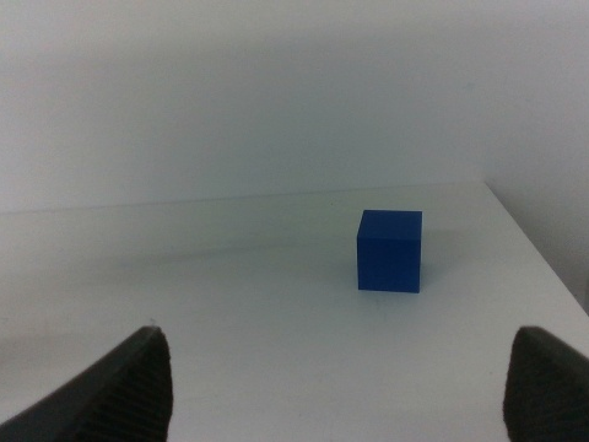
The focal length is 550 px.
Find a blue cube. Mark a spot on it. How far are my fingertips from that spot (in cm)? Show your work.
Where the fingertips would meet: at (335, 373), depth ≈ 11.9 cm
Blue cube: at (389, 228), depth ≈ 45.1 cm
Ahead = object depth − fingertip depth = 45.1 − 11.9 = 33.2 cm
Right of the fingertips ≈ 6.5 cm
Down from the fingertips ≈ -2.8 cm
Total distance = √(ahead² + right² + down²) = √(33.2² + 6.5² + (-2.8)²) = 33.9 cm
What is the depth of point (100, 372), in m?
0.09
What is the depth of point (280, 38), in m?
0.58
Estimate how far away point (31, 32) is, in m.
0.57
